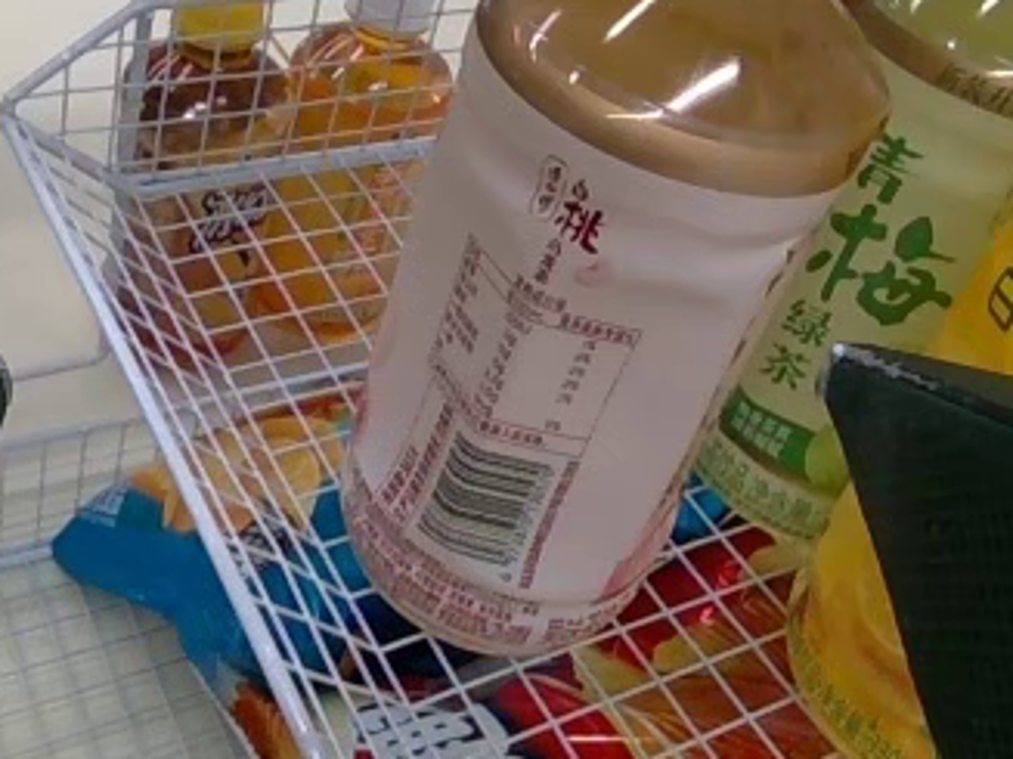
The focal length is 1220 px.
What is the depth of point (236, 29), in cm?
38.7
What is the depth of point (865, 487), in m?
0.100
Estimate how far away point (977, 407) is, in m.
0.082
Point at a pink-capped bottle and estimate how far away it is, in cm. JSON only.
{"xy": [673, 97], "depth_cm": 16.2}
